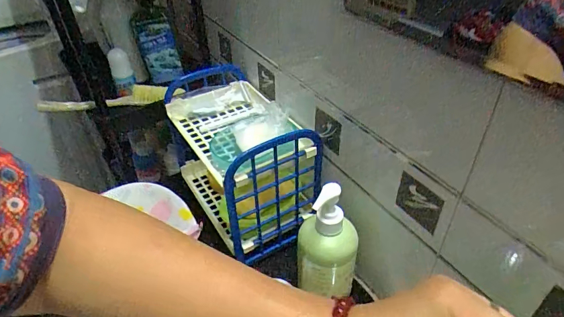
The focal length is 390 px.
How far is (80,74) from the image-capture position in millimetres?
883

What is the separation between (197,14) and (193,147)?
0.281 m

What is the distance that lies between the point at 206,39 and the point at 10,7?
0.621 m

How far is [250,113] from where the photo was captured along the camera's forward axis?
22.06 inches

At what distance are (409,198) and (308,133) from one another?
14.6 centimetres

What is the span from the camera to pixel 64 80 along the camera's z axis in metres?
0.907

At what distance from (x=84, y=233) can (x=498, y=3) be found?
0.474 meters

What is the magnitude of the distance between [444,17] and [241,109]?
0.301 meters

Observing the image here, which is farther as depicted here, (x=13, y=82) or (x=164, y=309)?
(x=13, y=82)

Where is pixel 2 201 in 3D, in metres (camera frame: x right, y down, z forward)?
(-0.167, 0.025, 0.230)

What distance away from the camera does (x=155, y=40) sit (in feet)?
2.287

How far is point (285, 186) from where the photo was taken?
0.533m

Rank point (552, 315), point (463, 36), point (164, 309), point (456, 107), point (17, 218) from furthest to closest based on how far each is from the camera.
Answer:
point (456, 107)
point (463, 36)
point (552, 315)
point (164, 309)
point (17, 218)

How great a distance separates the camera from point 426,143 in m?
0.590

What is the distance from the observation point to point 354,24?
0.505 m

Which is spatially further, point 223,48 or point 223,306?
point 223,48

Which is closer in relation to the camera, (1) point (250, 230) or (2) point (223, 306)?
(2) point (223, 306)

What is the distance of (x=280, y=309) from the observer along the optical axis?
251mm

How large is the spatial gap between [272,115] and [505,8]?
0.305 meters

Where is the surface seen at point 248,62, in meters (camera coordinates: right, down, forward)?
(-0.063, -0.182, 0.727)

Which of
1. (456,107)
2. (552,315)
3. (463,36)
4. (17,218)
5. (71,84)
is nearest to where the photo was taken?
(17,218)

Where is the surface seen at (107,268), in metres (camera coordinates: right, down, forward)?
(-0.117, 0.074, 0.259)

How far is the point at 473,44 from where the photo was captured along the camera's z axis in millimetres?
482
